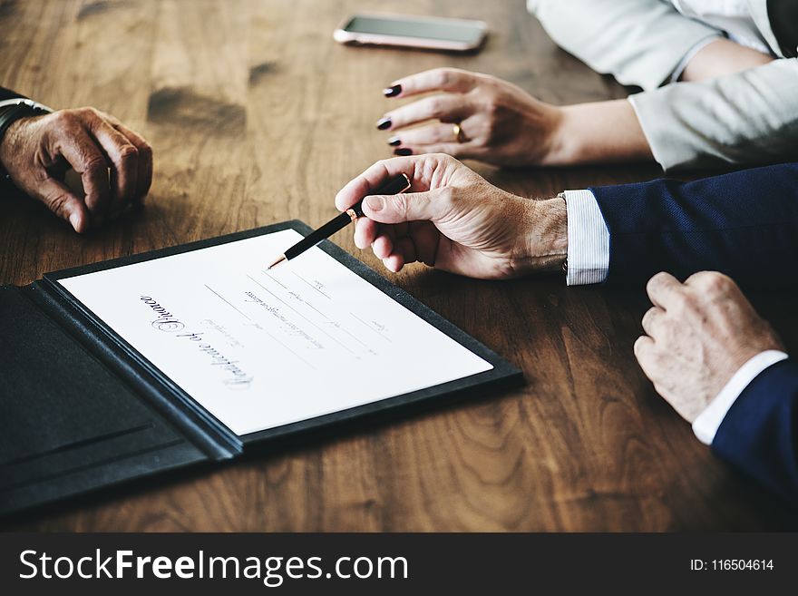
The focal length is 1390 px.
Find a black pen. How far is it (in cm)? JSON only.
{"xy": [341, 219], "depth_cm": 107.0}
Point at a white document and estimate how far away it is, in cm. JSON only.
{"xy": [269, 331], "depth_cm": 96.6}
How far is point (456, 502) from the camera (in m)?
0.85
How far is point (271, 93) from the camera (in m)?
1.40
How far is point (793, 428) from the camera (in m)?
0.88
